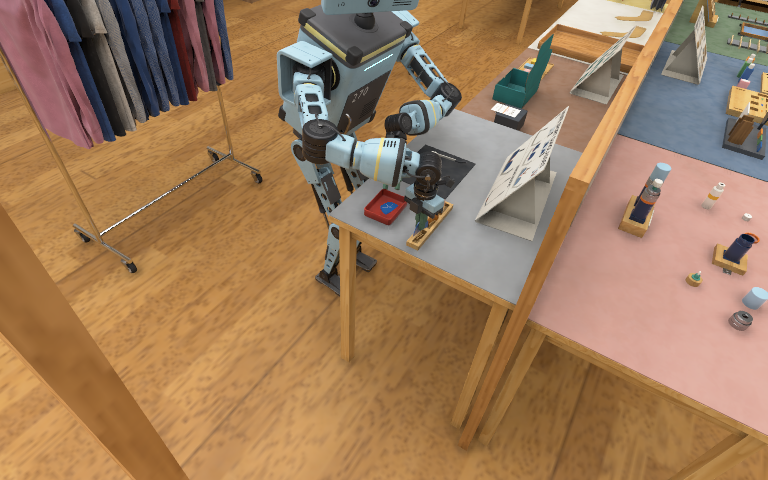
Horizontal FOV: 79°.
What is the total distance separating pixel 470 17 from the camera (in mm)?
5438

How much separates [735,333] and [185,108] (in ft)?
12.061

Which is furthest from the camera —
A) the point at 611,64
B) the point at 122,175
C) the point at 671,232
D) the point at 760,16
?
the point at 760,16

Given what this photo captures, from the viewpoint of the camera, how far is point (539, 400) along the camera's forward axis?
2035mm

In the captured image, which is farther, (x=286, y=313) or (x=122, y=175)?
(x=122, y=175)

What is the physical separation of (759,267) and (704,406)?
0.635 metres

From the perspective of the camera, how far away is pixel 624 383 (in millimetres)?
2118

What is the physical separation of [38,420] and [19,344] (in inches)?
60.29

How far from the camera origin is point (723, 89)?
243.0 centimetres

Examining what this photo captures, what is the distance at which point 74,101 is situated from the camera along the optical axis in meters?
1.846

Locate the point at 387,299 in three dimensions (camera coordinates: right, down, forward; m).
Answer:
(0.018, 0.307, 2.387)

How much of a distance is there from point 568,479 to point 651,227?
102.0cm

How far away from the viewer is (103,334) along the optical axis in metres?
2.148

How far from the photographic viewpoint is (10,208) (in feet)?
8.895

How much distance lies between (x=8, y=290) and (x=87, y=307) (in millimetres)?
1859

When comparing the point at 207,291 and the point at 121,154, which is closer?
the point at 207,291

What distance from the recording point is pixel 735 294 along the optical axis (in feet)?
4.597

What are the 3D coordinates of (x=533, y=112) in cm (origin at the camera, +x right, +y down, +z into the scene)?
(72.4, -61.8, 224.1)

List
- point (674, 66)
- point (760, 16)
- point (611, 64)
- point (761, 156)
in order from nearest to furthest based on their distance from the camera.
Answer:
point (761, 156) < point (611, 64) < point (674, 66) < point (760, 16)

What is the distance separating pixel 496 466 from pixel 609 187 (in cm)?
117.0

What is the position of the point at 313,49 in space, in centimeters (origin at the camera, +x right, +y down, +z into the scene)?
(-22.1, -59.9, 145.3)

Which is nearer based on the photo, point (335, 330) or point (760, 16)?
point (335, 330)

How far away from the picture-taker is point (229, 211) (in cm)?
279.9
